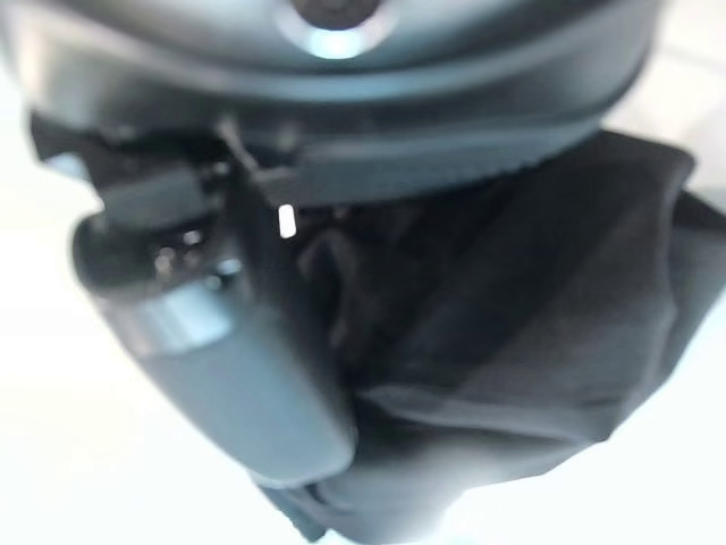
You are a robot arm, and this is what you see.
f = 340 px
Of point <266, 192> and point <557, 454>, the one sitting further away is point <557, 454>.
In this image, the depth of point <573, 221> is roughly 9.3 centimetres.
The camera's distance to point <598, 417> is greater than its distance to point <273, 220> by 2.3 centimetres.
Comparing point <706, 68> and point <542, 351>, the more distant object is point <706, 68>.
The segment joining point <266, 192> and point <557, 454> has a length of 10.2 centimetres.
